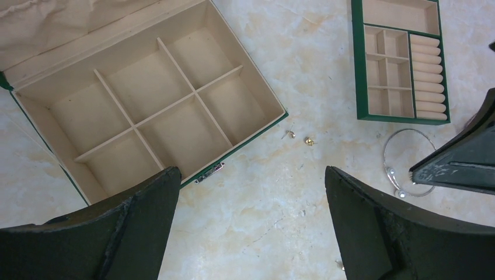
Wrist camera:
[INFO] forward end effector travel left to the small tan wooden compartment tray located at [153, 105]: 16 centimeters.
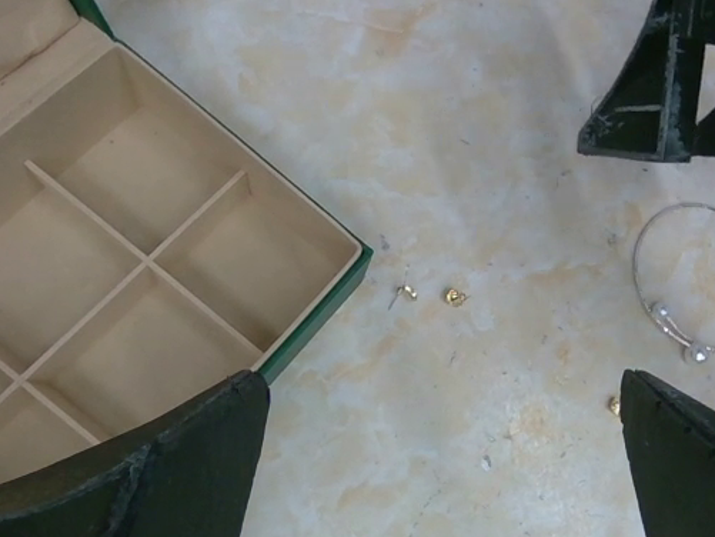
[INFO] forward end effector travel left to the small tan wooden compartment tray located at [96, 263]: 15 centimeters.
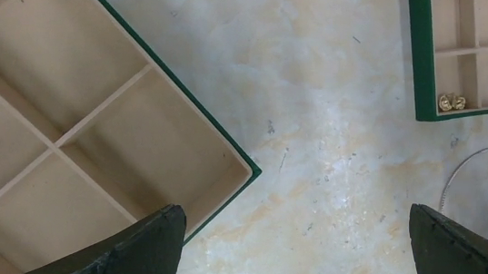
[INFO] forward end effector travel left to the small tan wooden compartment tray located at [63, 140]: 7 centimeters.
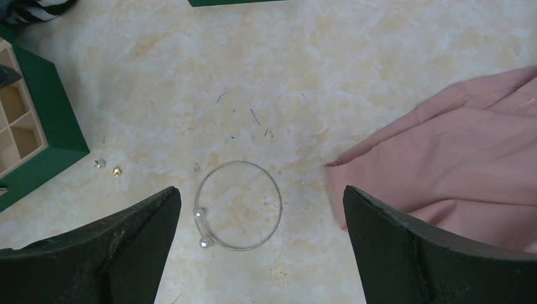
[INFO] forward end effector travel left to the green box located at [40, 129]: 16 centimeters.
